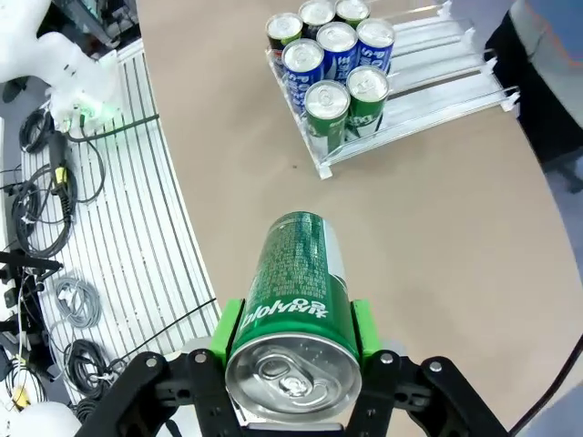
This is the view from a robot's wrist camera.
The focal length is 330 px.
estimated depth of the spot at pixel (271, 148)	50.7 cm
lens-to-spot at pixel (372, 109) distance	36.9 cm
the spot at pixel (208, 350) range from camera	10.1 cm
